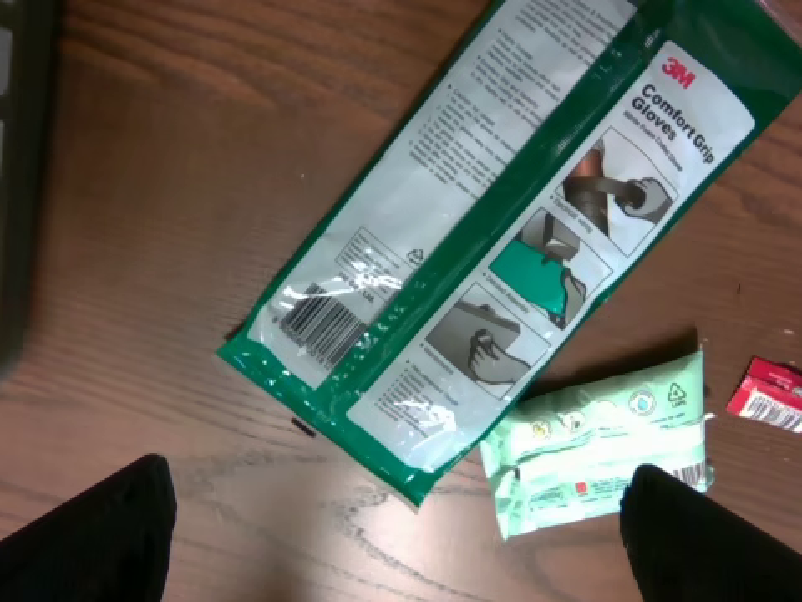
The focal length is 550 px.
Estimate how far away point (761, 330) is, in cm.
29.2
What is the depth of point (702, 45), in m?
0.249
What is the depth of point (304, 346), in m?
0.284
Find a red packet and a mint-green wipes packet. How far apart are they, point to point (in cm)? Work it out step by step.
Red packet: at (782, 400), depth ≈ 30.0 cm
Mint-green wipes packet: at (570, 443), depth ≈ 28.7 cm
Difference in the image plane ≈ 12.4 cm
Depth difference = 30.0 − 28.7 = 1.3 cm
Total distance = √(difference in the image plane² + depth difference²) = √(12.4² + 1.3²) = 12.5 cm
